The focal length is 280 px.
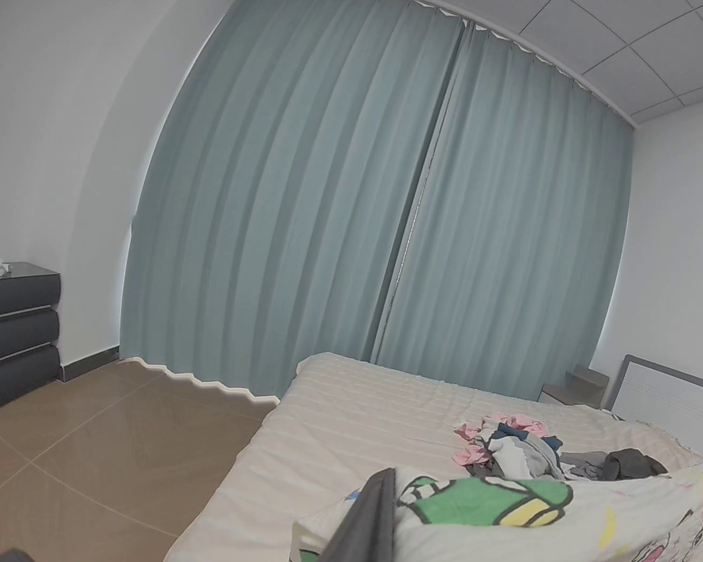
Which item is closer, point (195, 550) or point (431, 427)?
point (195, 550)

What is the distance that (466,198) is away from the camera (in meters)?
1.556

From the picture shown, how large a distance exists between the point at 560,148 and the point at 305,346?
2.194 m

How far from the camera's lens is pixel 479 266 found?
1.560 metres

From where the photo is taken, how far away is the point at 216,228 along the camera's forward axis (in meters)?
1.546

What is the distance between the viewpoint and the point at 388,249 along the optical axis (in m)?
1.553

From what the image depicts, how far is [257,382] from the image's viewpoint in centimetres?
157.3

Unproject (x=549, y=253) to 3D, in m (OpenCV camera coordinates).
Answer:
(1.283, -0.226, 1.549)

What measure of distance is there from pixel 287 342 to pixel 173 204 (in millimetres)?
1065

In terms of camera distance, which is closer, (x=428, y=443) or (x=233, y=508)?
(x=233, y=508)

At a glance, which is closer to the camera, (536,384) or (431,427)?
(431,427)

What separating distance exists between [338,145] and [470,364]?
1.531m

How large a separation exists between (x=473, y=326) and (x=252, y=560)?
158.5 centimetres

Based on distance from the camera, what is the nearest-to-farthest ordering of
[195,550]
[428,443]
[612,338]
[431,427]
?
[195,550], [428,443], [431,427], [612,338]

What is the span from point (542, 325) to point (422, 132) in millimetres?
1468

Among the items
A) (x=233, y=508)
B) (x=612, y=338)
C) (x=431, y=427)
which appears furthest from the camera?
(x=612, y=338)

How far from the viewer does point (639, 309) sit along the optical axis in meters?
1.282

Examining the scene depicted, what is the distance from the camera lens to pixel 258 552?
27.3cm

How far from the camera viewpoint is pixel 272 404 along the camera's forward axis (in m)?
1.563

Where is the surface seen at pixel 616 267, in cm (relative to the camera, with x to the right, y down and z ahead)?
(204.4, -20.2, 157.7)

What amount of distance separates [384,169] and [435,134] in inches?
15.08

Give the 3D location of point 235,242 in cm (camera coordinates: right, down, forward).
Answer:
(-65.5, -22.8, 155.5)

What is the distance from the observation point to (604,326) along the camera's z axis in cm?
156.2
